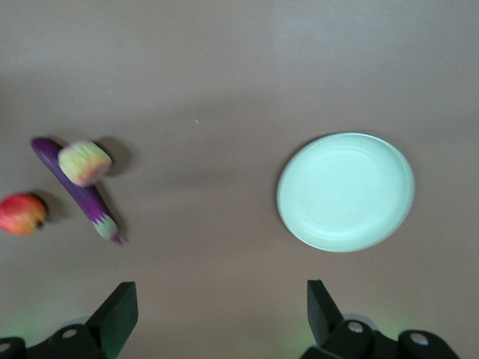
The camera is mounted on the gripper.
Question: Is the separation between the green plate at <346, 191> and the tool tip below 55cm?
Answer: Yes

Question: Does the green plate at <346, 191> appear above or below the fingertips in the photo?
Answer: Above

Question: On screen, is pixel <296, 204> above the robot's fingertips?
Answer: Yes

